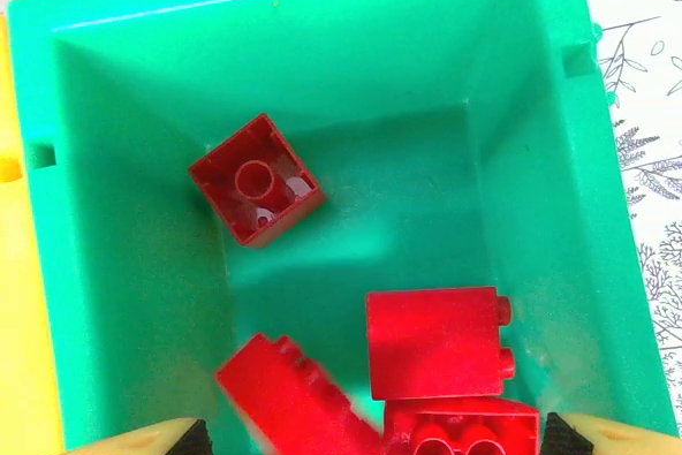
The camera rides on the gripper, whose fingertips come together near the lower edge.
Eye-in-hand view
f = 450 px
**Question:** how far till the fingertips are even with the green container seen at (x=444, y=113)
Answer in m.
**Answer:** 0.099 meters

**Question:** In the tool frame, what's the up/down move from the current aim to the green container (m)?
**Answer:** up by 0.053 meters

**Question:** On which side, left or right, of the fingers is the green container?
**Answer:** right

**Question:** Measure how far the red lego seen at (x=433, y=340) is from the gripper's fingertips. Answer in m.
**Answer:** 0.043 meters

